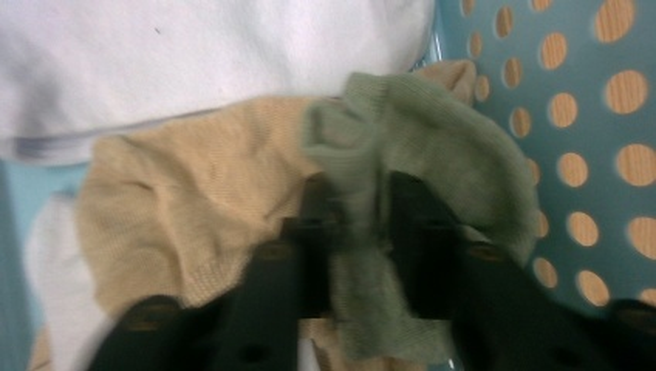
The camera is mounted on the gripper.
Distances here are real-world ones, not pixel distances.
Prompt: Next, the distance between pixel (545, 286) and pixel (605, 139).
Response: 0.042 meters or so.

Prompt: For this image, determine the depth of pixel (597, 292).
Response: The camera is 0.082 meters from pixel (597, 292).

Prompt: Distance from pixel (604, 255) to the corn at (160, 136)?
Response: I can't spot any corn.

